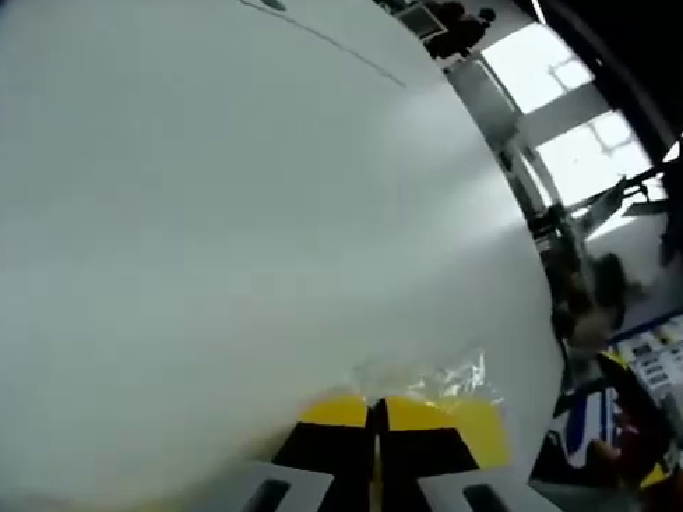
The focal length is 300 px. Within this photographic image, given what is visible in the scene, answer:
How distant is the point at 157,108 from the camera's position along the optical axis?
0.120 meters

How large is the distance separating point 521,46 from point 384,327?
18.900ft

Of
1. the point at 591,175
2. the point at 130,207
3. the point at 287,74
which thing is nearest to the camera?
the point at 130,207

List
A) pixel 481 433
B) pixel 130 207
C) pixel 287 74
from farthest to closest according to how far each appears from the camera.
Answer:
pixel 287 74 → pixel 481 433 → pixel 130 207

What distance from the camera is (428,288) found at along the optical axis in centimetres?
21.7

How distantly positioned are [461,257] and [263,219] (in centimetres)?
21.1

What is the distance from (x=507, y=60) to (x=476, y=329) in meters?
5.539

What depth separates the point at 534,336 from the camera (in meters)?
0.370

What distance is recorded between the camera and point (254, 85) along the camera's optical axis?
0.177 m

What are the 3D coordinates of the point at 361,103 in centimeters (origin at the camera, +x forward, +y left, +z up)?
(27.0, -1.6, 15.3)

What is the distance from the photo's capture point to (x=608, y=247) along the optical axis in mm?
2819

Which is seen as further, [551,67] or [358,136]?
[551,67]

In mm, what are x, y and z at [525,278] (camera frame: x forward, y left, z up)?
(445, -321, -40)

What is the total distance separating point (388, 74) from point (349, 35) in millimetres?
90

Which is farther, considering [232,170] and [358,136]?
[358,136]

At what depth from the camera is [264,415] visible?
0.345 ft

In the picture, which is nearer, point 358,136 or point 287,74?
point 287,74

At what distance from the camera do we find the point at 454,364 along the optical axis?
20.1cm

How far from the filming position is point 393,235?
0.214 meters

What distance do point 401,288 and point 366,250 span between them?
3.6cm

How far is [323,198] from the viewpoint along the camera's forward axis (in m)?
0.180

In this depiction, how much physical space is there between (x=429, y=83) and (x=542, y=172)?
427.7 centimetres

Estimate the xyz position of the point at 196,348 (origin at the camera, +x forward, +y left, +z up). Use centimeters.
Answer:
(9.9, 5.6, -3.4)
